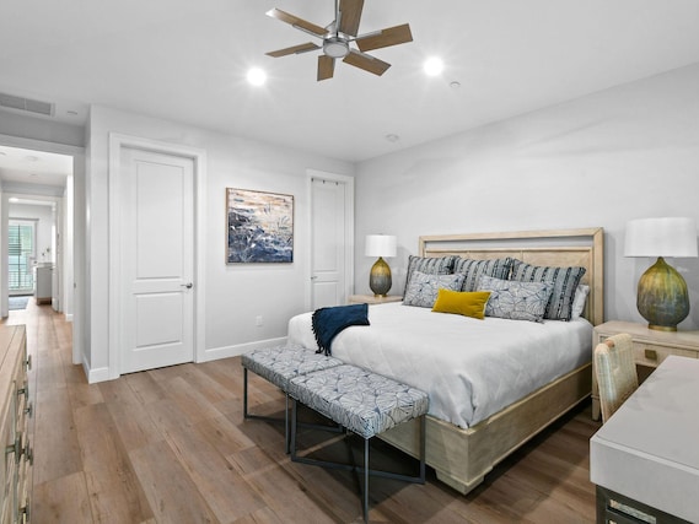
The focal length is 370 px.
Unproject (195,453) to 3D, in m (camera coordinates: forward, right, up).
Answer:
(2.29, -0.94, -1.17)

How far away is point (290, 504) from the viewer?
1.83 meters

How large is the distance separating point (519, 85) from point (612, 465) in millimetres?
3099

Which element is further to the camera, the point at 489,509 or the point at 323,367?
the point at 323,367

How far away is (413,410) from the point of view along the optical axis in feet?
6.17

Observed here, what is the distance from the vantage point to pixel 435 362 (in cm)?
200

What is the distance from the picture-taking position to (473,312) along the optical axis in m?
3.06

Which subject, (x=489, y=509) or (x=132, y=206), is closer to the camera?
(x=489, y=509)

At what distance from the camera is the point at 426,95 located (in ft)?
10.7

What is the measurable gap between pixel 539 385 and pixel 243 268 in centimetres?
332

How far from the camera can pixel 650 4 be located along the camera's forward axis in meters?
2.07

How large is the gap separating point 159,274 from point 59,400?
1366 millimetres

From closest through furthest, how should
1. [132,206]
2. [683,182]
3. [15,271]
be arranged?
[683,182]
[132,206]
[15,271]

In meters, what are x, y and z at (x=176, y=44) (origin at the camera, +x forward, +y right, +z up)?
(2.48, -1.15, 1.44)

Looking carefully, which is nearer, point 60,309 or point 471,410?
point 471,410

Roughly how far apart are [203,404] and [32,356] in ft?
9.35

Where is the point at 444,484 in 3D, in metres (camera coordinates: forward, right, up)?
(1.99, 0.51, -1.19)

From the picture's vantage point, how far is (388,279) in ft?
15.6

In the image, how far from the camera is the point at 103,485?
1.99m

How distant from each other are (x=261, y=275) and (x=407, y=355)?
2850mm

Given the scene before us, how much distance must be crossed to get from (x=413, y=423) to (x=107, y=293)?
3103 millimetres

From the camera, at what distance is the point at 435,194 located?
4.44m

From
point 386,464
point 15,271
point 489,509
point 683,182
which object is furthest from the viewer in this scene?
point 15,271
